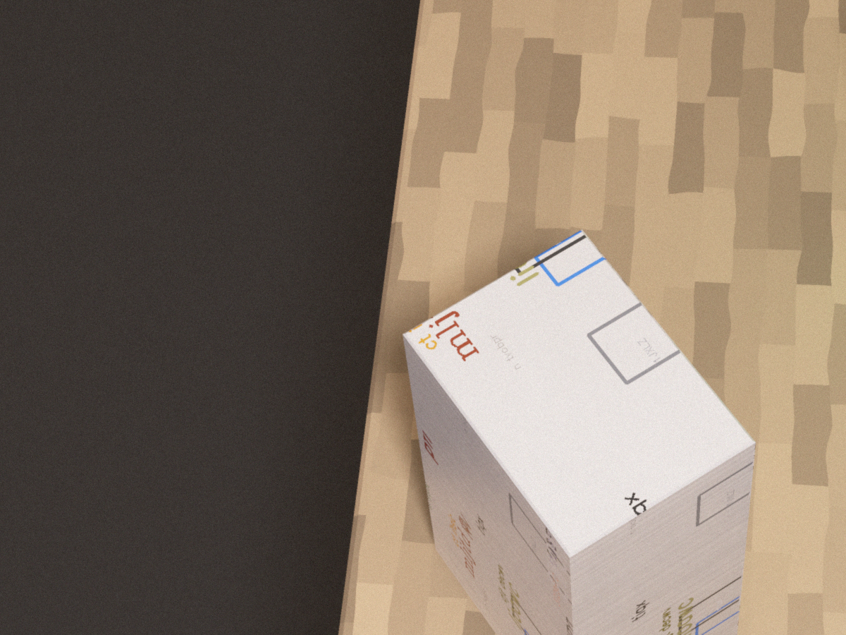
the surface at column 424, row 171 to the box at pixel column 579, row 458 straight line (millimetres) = 277
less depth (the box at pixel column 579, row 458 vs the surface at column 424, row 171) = box at pixel column 579, row 458
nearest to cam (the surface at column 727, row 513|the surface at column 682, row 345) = surface at column 727, row 513
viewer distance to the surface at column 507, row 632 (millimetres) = 887
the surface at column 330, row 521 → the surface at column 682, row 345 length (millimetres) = 758
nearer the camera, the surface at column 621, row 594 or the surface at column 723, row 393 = surface at column 621, row 594
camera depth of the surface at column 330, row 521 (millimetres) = 1692
